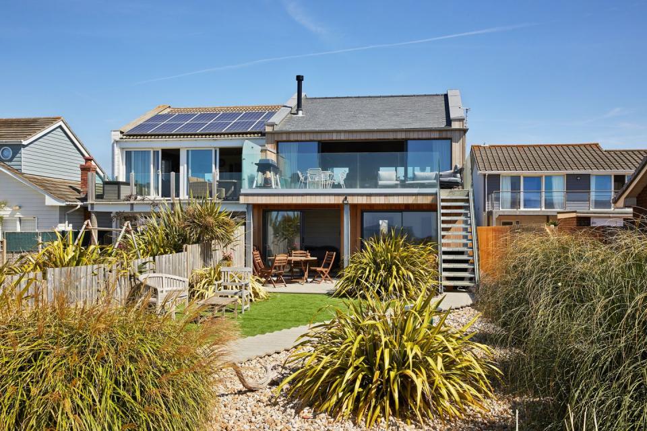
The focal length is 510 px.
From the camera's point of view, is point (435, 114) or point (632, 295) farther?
point (435, 114)

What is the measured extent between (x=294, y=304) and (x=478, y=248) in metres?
6.62

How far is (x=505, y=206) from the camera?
94.8 ft

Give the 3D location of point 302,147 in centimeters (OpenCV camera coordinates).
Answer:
(-80, -263, 1962)

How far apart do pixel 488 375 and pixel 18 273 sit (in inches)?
226

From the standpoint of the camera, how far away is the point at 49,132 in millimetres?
23281

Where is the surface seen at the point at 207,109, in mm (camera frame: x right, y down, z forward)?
(-5761, -5291, 25234)

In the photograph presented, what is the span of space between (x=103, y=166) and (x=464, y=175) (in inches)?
839

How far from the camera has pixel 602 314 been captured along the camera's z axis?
11.9 ft

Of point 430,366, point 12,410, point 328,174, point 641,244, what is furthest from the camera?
point 328,174

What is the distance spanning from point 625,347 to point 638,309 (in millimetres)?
280

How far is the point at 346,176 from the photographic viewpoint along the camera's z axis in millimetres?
16734

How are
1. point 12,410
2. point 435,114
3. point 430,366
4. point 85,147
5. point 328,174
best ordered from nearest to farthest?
point 12,410
point 430,366
point 328,174
point 435,114
point 85,147

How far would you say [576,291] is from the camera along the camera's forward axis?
453 centimetres

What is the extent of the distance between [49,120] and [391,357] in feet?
77.0

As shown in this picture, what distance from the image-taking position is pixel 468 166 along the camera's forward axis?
59.0 ft

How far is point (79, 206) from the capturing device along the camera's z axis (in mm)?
21047

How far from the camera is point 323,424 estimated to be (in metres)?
4.74

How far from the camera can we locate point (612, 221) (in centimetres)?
2570

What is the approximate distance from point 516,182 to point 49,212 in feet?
79.9

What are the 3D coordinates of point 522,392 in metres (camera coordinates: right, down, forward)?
(1.77, 1.57, 4.49)

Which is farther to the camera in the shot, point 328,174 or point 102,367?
point 328,174

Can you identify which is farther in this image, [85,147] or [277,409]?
[85,147]
